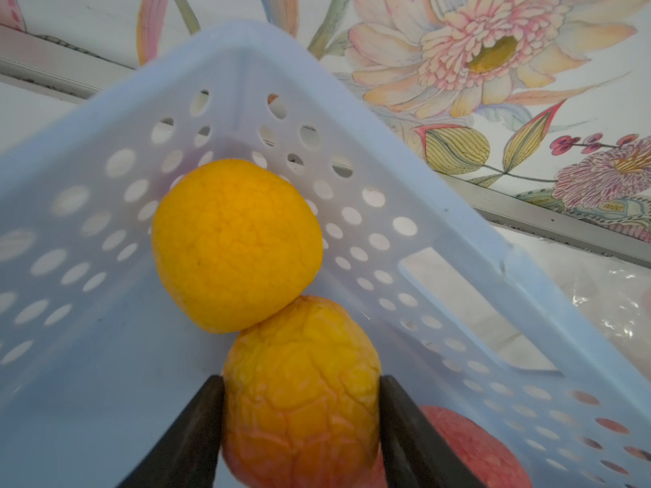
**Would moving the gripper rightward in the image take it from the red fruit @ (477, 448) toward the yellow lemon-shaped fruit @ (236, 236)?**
No.

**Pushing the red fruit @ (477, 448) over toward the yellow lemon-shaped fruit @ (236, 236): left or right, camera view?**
Left.

